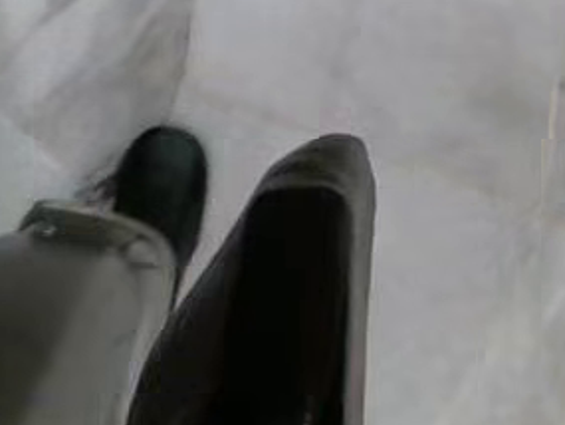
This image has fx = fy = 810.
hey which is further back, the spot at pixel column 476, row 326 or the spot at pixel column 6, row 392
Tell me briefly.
The more distant is the spot at pixel column 476, row 326.
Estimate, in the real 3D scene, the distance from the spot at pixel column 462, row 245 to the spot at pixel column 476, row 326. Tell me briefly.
It comes to 0.072 metres.
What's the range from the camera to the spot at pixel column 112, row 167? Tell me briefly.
Looks like 0.649 metres.
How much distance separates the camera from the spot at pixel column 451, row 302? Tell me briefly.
0.691 metres, roughly.
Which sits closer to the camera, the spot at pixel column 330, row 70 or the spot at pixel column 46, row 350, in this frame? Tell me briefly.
Pretty sure it's the spot at pixel column 46, row 350.
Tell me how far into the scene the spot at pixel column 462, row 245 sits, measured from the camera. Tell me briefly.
I'd estimate 0.684 metres.
